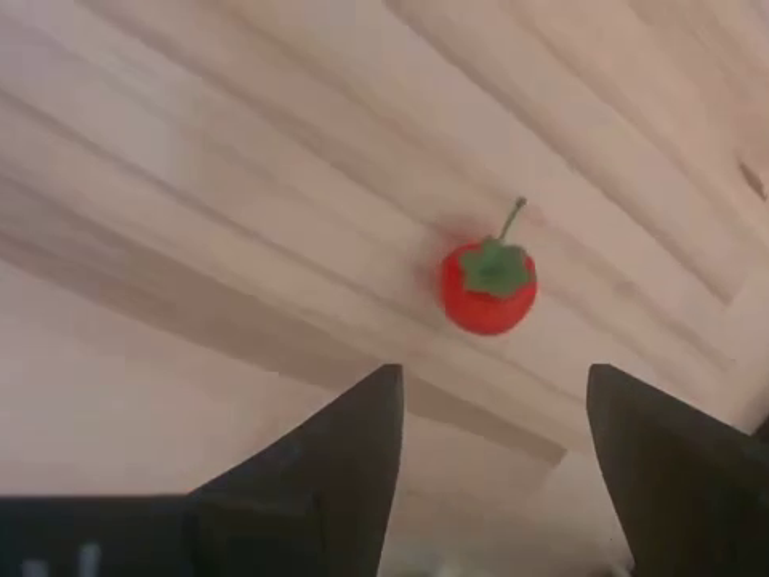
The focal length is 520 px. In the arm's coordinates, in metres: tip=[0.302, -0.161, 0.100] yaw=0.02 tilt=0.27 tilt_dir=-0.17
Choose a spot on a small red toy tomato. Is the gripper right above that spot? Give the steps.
Small red toy tomato: at (487, 270)
Where the gripper would land: (407, 228)
Offset right in the picture ≈ 0.026 m
Offset up in the picture ≈ -0.011 m
Picture right, in the arm's axes = (cos(yaw), sin(yaw)) = (cos(0.02), sin(0.02)) = (1.000, 0.020)
Picture up, in the arm's axes = (-sin(yaw), cos(yaw)) = (-0.020, 1.000)
Move = offset right × picture right + offset up × picture up = 0.026 × (1.000, 0.020) + (-0.011) × (-0.020, 1.000) = (0.026, -0.010) m
Goal = tip + move = (0.302, -0.161) + (0.026, -0.010) = (0.328, -0.171) m
Length of the move = √(0.026² + (-0.010)²) = 0.028 m
Lined up (within 0.02 m)? 0.028 ≥ 0.02, so no
